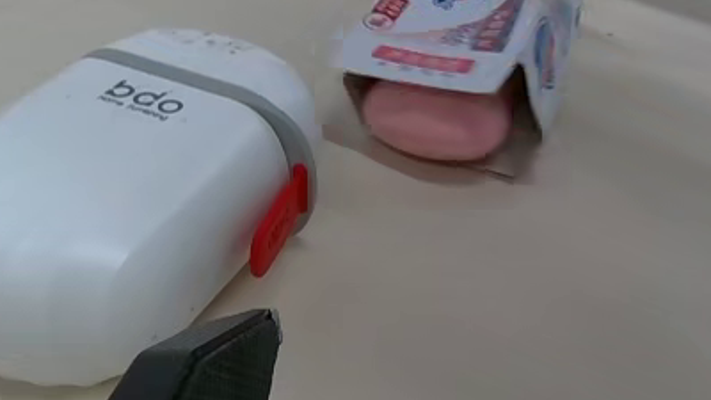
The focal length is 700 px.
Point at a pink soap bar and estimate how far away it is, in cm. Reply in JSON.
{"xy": [423, 121], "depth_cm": 22.4}
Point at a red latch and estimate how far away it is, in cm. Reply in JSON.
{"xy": [288, 205], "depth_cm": 17.7}
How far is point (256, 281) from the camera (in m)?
0.174
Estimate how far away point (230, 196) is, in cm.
16.2
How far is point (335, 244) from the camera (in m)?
0.189
